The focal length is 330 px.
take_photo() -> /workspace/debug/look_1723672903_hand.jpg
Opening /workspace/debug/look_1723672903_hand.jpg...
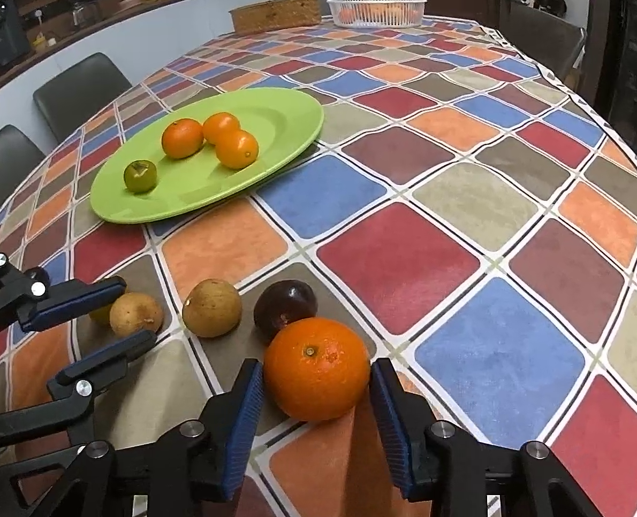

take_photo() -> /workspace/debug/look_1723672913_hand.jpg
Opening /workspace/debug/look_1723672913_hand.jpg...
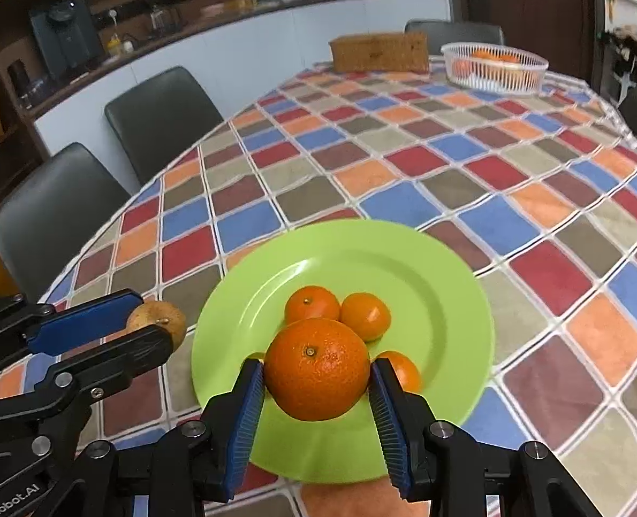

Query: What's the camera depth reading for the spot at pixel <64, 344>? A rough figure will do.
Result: 11 cm.
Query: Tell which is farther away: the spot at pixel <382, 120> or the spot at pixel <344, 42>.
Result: The spot at pixel <344, 42>.
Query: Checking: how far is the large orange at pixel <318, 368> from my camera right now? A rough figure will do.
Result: 11 cm.
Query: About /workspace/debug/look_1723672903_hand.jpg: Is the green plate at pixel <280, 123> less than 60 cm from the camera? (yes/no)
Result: Yes.
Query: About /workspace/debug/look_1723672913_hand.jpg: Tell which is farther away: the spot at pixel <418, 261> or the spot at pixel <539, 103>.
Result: The spot at pixel <539, 103>.
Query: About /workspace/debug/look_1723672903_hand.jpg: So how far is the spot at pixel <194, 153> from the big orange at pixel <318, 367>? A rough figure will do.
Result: 24 cm.
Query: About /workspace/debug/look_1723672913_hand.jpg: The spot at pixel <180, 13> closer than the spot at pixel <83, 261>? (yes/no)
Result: No.
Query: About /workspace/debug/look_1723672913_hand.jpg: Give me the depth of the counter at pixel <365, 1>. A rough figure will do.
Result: 137 cm.
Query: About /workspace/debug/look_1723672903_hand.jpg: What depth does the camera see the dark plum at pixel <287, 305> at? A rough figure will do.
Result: 13 cm.
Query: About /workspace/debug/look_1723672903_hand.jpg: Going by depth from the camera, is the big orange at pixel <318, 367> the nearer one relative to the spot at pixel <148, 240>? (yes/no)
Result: Yes.
